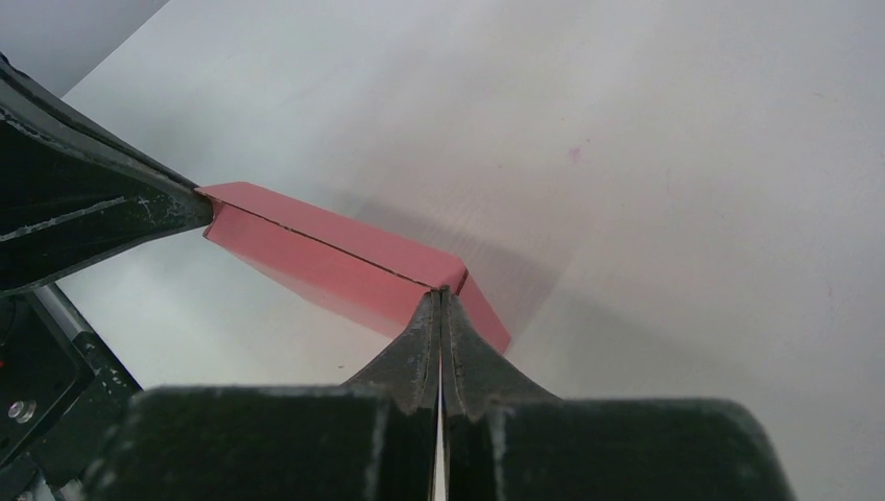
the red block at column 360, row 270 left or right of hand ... Left.
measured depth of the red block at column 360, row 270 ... 16.0 cm.
